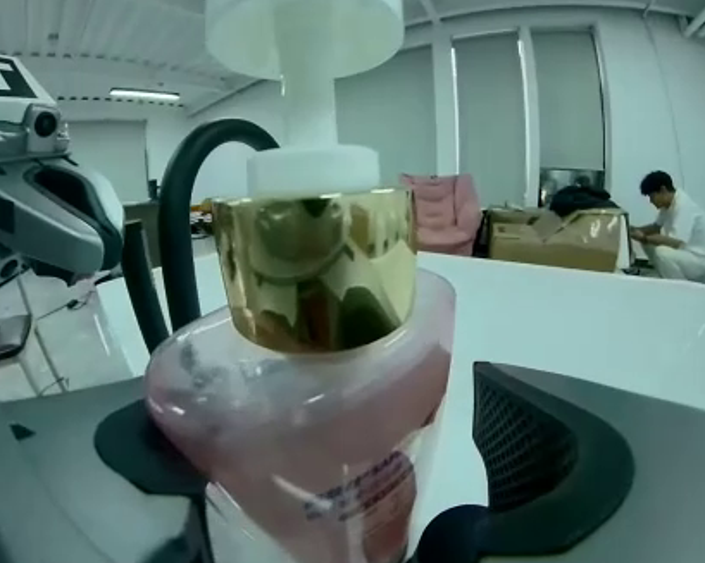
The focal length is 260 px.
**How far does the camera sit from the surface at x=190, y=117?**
13.9 ft

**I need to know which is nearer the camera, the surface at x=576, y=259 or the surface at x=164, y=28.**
the surface at x=576, y=259

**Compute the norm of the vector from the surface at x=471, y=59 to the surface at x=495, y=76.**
1.1 ft

